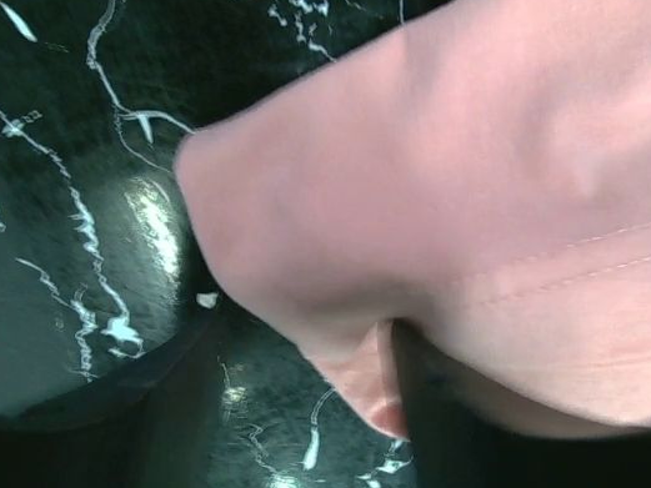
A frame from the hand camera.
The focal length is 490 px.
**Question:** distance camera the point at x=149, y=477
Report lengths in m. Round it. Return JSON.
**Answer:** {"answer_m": 0.08}

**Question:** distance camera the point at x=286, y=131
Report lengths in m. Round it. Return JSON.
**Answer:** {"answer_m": 0.12}

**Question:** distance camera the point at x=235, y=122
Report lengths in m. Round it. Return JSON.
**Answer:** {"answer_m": 0.13}

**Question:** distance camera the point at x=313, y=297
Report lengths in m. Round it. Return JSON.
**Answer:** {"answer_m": 0.13}

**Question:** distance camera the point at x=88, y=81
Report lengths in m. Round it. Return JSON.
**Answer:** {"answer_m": 0.14}

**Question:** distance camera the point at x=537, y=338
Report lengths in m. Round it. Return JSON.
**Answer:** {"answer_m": 0.11}

